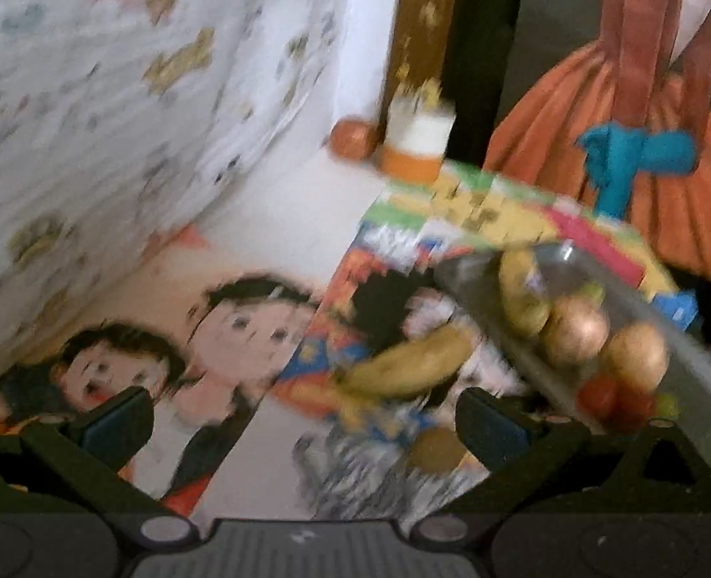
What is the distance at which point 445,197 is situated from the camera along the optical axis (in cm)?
56.7

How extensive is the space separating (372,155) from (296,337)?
401 millimetres

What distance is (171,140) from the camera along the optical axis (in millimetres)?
266

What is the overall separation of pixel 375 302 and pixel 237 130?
0.577 ft

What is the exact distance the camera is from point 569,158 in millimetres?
779

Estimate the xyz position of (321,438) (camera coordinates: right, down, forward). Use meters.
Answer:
(-0.016, 0.076, 0.233)

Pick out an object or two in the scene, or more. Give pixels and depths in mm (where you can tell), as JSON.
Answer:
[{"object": "brown round fruit", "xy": [435, 450], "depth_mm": 222}, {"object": "cartoon-print cloth", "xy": [45, 56], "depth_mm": 151}, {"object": "tray", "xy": [710, 377]}]

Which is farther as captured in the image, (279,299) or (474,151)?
(474,151)

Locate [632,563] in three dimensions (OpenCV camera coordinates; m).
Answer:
(0.037, 0.035, 0.046)

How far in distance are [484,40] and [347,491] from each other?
769 millimetres

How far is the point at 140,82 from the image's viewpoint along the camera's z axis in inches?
8.62

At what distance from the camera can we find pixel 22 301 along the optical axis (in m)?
0.182

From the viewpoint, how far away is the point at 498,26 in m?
0.703

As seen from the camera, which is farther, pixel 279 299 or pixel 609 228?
pixel 609 228

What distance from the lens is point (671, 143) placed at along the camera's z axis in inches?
27.36

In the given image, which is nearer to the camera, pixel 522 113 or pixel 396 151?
pixel 396 151

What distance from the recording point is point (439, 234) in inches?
18.58

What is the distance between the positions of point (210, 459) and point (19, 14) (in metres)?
0.216
